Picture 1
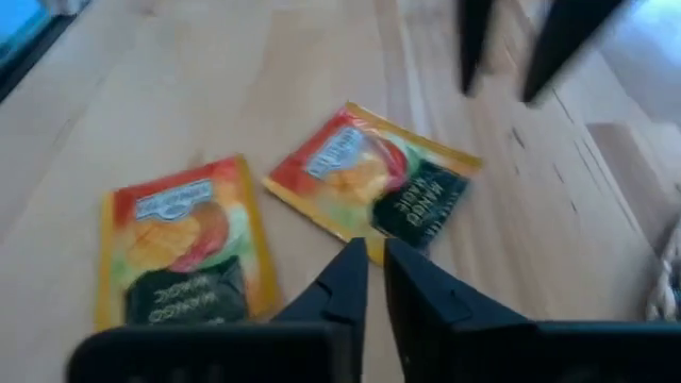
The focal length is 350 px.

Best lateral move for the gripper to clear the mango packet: right.
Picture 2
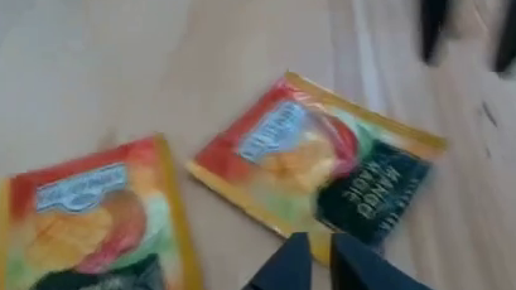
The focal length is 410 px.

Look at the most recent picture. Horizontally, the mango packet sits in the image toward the left.
